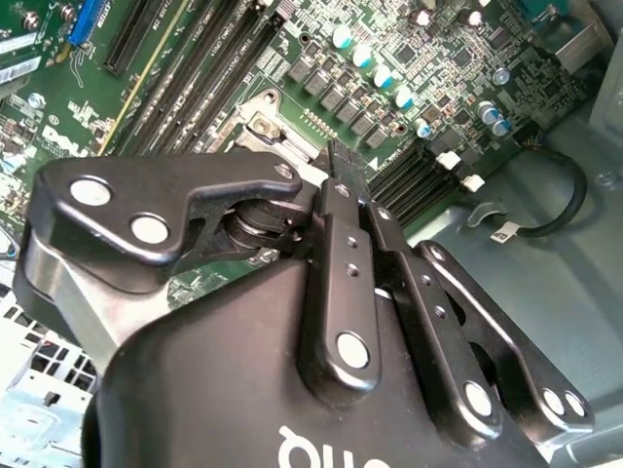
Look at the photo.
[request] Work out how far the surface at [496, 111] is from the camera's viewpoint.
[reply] Approx. 18.8 centimetres
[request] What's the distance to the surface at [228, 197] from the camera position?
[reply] Approx. 9.7 centimetres
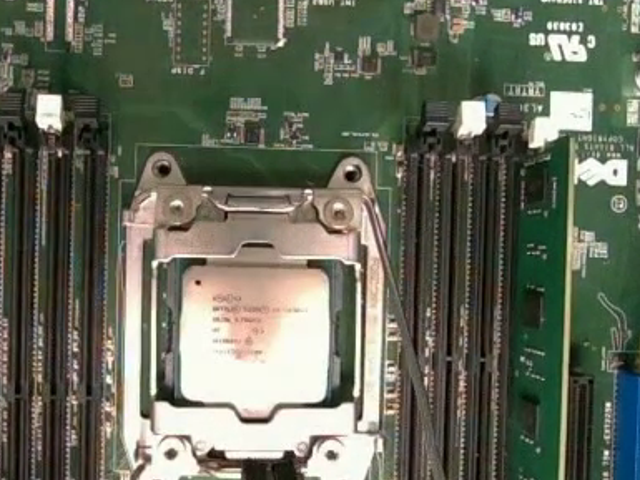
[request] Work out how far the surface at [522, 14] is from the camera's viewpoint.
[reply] Approx. 21.1 centimetres
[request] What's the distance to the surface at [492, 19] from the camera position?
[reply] Approx. 21.0 centimetres
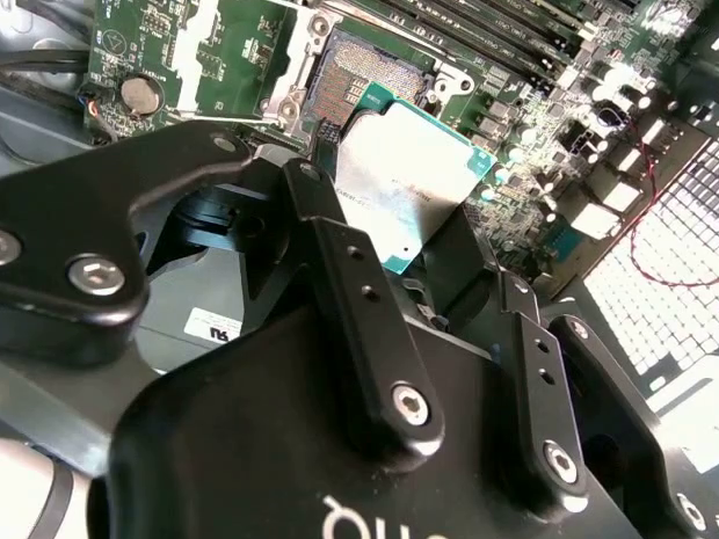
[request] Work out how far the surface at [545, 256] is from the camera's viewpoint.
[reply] Approx. 31.3 centimetres
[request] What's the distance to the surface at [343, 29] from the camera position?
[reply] Approx. 23.3 centimetres
